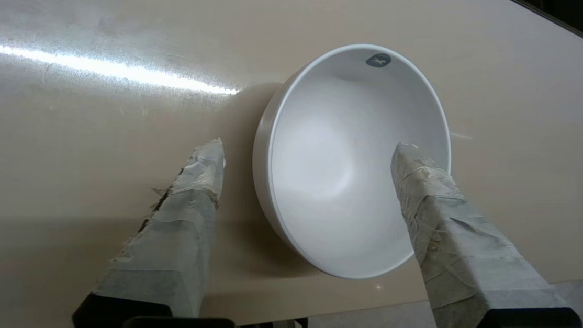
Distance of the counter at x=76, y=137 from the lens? 0.159 metres.
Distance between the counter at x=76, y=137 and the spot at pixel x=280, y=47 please 0.126 metres.
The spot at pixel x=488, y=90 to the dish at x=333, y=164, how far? 0.205 metres.
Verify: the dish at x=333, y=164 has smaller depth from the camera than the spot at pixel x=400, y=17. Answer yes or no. Yes.
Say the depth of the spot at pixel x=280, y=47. 0.214 metres.
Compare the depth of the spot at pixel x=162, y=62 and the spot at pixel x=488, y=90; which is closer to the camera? The spot at pixel x=162, y=62.
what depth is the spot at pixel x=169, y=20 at 0.180 metres.
